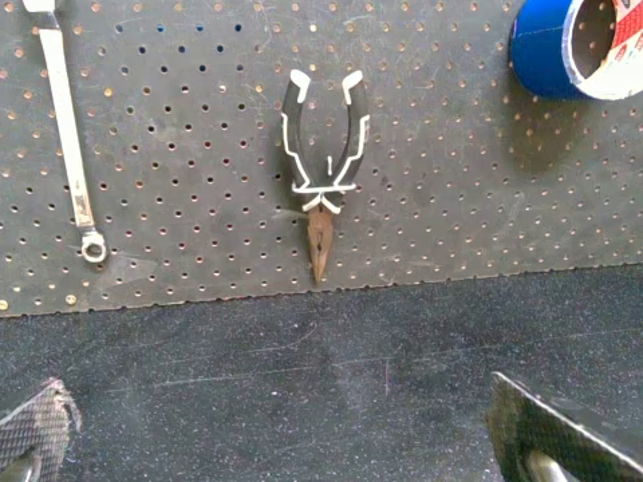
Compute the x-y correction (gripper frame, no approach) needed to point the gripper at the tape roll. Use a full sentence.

Getting the TCP in line with the tape roll takes 23.4 cm to the right and 6.0 cm up.

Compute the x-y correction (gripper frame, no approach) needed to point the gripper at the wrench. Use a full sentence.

Getting the TCP in line with the wrench takes 15.1 cm to the left and 7.8 cm up.

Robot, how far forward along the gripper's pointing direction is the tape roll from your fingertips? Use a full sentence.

Counting only the direction the gripper points, the tape roll is ahead of the jaw tips by 30.9 cm.

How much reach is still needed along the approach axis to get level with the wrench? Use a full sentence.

The along-axis distance from the fingertips to the wrench works out to 22.3 cm.

